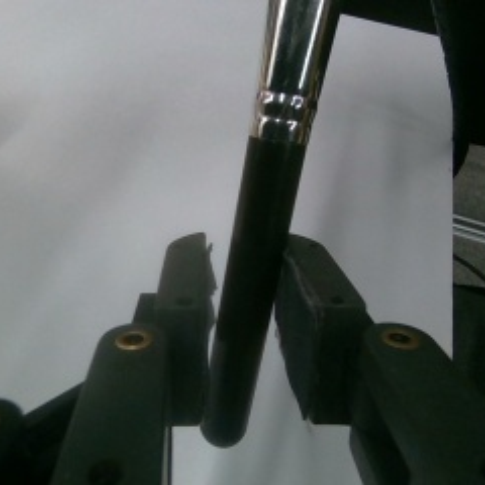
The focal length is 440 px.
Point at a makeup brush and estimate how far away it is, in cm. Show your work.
Position in the image: (255, 273)
Opposite edges: (235, 215), (290, 226)
Apparent span = sqrt((290 - 235)^2 + (226 - 215)^2) = 56 px
Physical span ≈ 1.2 cm
Depth = focal length * physical span / apparent span = 440 * 1.2 / 56 = 9.4 cm
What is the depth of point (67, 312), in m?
0.186
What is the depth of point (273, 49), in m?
0.081
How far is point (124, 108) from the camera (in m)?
0.292
